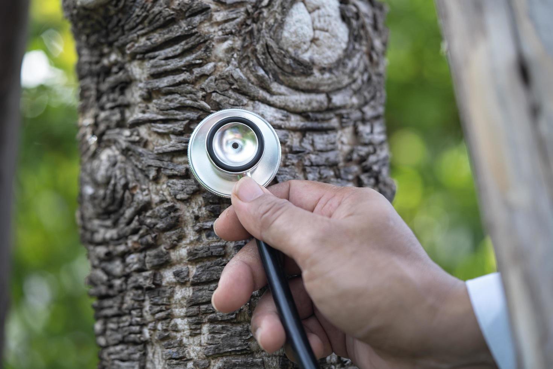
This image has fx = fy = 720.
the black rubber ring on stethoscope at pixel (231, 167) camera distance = 350 millimetres.
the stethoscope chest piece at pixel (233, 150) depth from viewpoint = 357 millimetres.
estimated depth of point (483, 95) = 274 millimetres.
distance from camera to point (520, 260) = 273 millimetres.
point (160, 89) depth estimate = 372 millimetres.
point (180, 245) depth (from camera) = 367 millimetres.
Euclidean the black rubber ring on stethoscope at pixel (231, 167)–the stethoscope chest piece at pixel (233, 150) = 11 millimetres.
